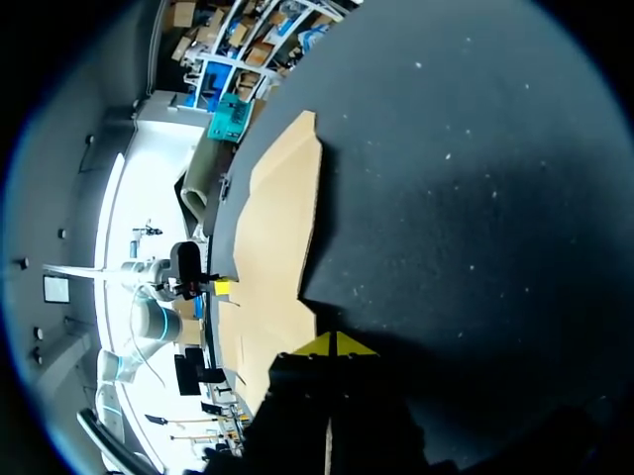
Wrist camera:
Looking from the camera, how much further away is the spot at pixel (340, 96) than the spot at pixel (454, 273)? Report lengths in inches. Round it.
3 in
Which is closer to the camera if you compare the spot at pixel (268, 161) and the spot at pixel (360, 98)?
the spot at pixel (360, 98)
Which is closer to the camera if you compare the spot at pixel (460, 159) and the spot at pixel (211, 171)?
the spot at pixel (460, 159)
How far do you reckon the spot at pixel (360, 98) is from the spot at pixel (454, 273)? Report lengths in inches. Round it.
5 in
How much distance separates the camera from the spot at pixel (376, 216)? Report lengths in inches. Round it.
4 in
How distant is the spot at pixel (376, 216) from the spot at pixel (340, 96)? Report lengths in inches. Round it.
5 in
